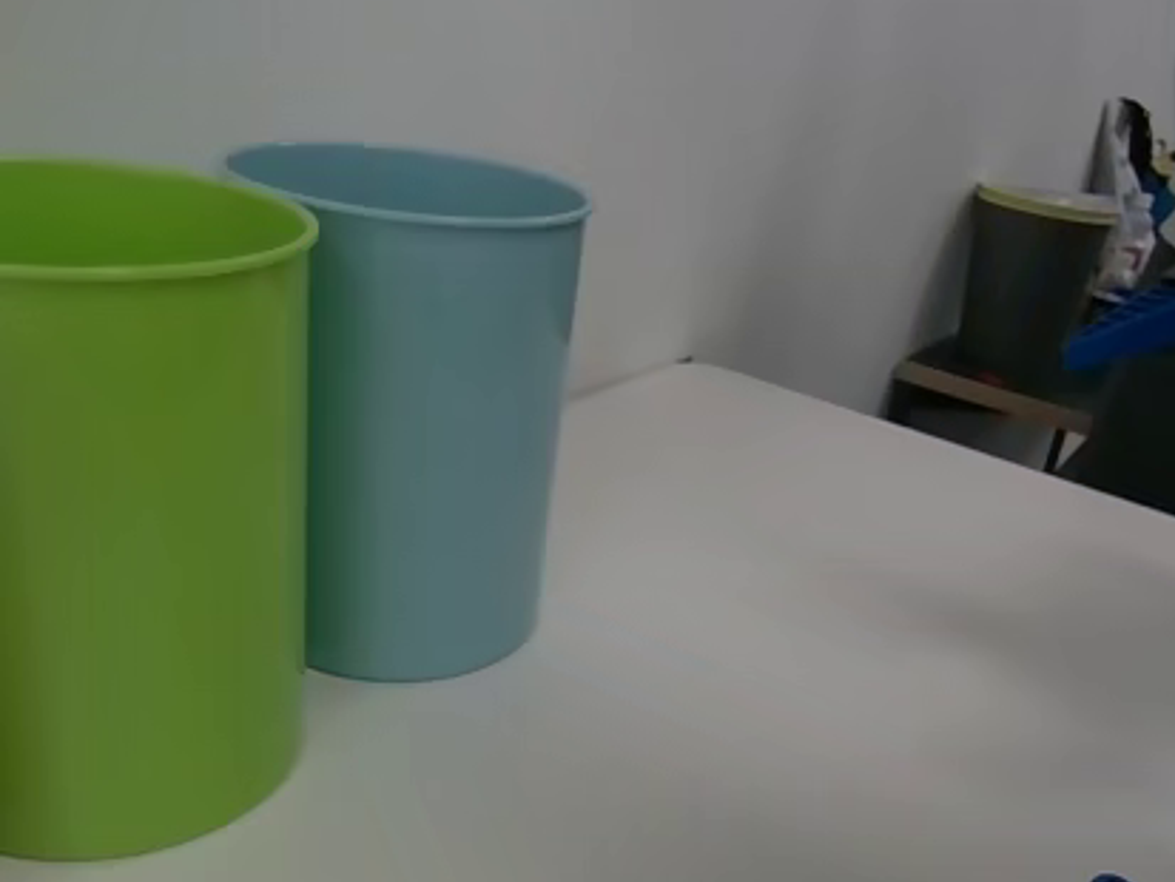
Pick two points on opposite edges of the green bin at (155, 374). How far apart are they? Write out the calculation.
Actual size ≈ 26.1 cm
Edges: (157, 172), (157, 846)
Apparent size = 846 - 172 = 674 px
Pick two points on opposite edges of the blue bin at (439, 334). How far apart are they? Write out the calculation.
Actual size ≈ 26.3 cm
Edges: (408, 152), (408, 678)
Apparent size = 678 - 152 = 526 px
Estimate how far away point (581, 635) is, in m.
0.605
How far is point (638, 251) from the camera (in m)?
0.927
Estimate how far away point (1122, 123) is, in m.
2.218
